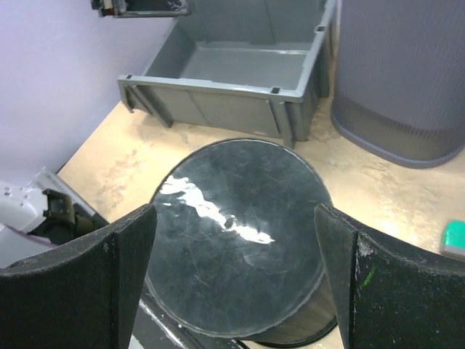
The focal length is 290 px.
Q: how much further forward from the jaw tips to the green block seen at (453, 247)
I need it in centimetres. No need to be exact. Reply in plain English.
A: For the fingertips to be even with the green block seen at (453, 247), the arm must advance 10 cm.
Q: left shift needed to align gripper with the green block seen at (453, 247)? Answer yes or no.
A: no
Q: how much distance between gripper fingers and the black round bin seen at (236, 272)
I need it in centimetres. No need to be exact. Reply in plain English.
A: Measured at the fingertips, my distance to the black round bin seen at (236, 272) is 11 cm.
